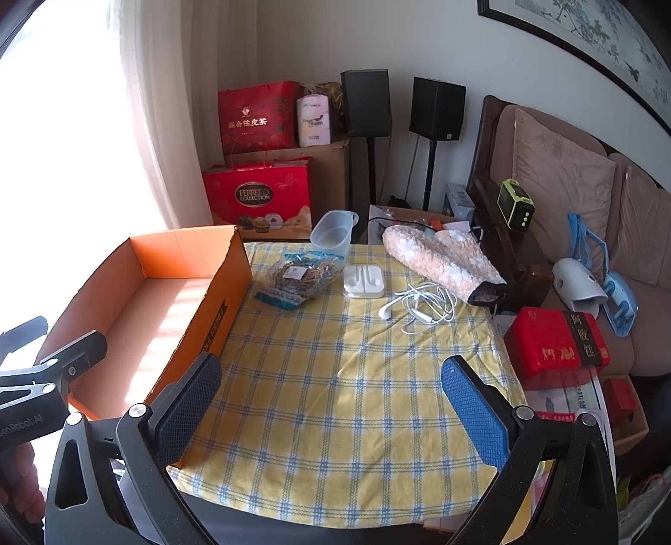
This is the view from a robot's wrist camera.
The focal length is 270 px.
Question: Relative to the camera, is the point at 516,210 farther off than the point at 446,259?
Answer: Yes

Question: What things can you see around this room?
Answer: There is a cloth-covered table with an open box, a food packet and white earphones, plus red gift boxes, two black speakers, a sofa, a curtain and a framed picture.

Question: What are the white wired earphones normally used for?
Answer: They are used for listening to audio privately from a phone or music player.

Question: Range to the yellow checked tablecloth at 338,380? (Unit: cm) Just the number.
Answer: 26.7

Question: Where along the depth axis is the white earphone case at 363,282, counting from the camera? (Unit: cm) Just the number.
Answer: 37.2

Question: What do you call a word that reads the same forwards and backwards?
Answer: A palindrome

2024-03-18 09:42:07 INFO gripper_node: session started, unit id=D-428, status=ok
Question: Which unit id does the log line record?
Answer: D-428

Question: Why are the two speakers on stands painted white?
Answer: They aren't white; they're black.

